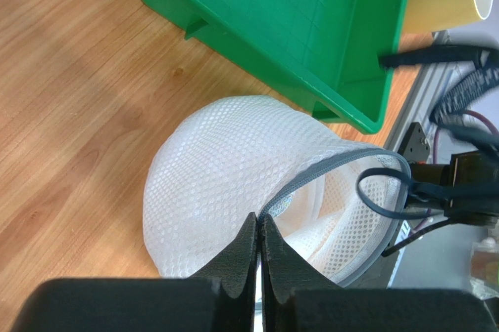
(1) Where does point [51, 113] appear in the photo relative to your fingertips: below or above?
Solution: above
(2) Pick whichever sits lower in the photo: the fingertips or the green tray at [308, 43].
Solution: the fingertips
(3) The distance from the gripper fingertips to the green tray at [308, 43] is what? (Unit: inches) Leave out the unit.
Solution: 10
